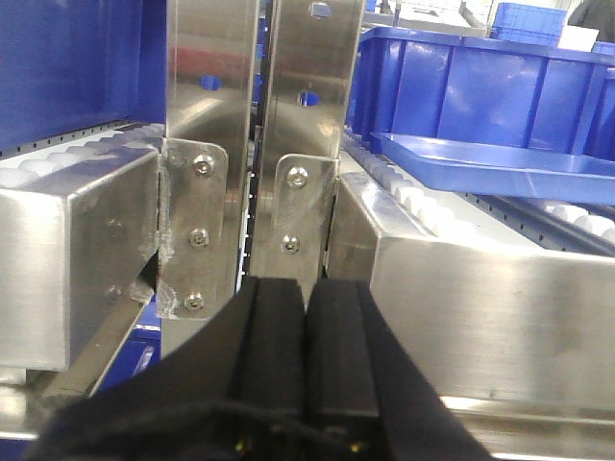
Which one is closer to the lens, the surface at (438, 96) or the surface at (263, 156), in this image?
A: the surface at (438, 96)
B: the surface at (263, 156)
B: the surface at (263, 156)
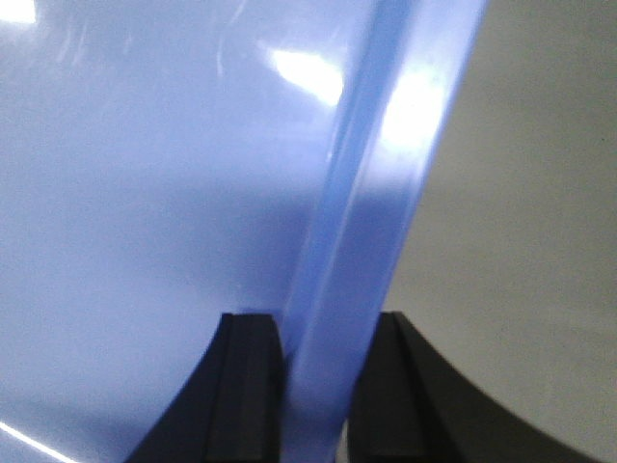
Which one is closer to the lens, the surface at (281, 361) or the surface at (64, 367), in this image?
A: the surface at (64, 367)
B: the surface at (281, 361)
B: the surface at (281, 361)
